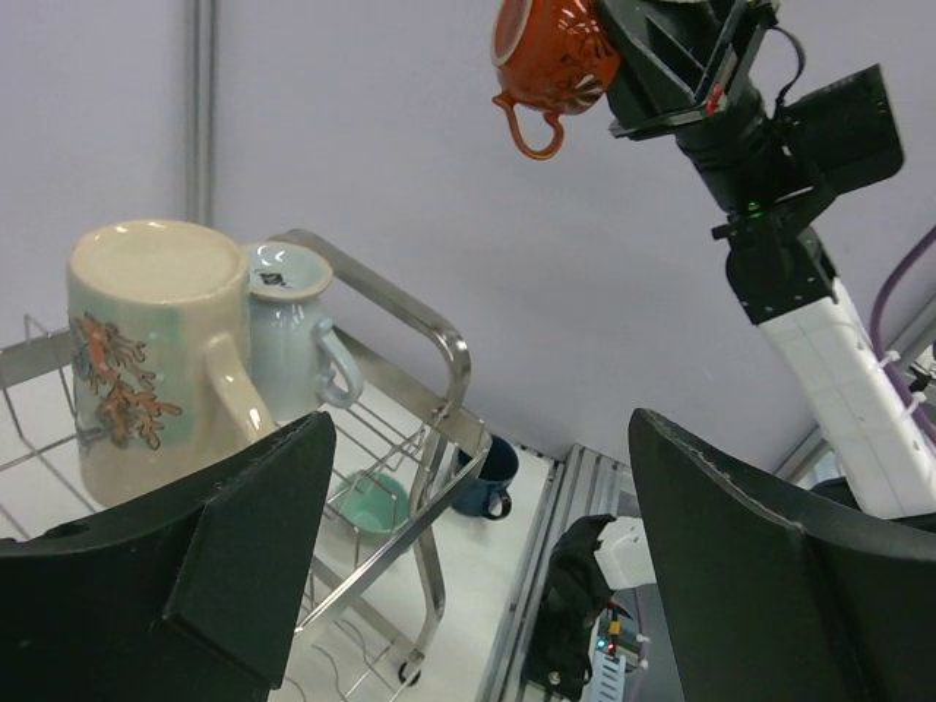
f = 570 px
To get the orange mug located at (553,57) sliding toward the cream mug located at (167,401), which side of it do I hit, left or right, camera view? right
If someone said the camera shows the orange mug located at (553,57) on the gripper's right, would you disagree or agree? agree
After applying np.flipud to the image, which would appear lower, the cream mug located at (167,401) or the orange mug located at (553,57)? the orange mug
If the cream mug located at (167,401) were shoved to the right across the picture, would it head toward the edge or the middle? the middle
